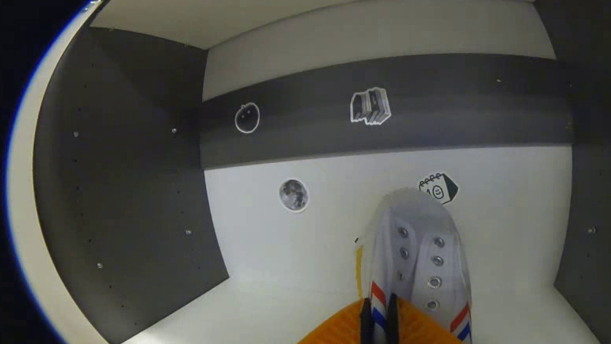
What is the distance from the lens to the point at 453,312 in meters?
0.11

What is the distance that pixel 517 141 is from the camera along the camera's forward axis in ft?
0.61

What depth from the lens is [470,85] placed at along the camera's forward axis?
204mm

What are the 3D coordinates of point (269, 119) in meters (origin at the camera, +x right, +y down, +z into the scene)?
(-0.048, -0.073, 0.304)

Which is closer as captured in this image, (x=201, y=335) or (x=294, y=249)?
(x=201, y=335)

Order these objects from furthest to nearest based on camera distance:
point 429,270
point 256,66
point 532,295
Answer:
point 256,66 > point 532,295 > point 429,270

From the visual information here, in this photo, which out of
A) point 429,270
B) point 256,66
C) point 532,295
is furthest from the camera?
point 256,66

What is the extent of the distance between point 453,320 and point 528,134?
220mm

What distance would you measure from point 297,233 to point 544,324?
310 millimetres

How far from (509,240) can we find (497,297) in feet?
0.27

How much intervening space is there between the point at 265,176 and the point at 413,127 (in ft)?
0.61

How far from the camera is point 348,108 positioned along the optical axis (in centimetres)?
26.3

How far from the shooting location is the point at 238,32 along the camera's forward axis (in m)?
0.32

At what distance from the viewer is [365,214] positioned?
10.32 inches

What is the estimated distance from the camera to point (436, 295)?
0.12 m

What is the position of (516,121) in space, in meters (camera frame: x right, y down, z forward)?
(0.209, -0.068, 0.183)

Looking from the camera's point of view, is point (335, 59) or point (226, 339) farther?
point (335, 59)

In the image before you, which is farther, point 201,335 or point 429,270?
point 201,335

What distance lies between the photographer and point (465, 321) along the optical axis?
106mm

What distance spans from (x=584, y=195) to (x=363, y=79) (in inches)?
11.00

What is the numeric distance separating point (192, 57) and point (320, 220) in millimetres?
351

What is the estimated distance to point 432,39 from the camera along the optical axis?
217 mm

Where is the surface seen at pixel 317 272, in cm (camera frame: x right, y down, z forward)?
(1.0, 14.2, 29.2)
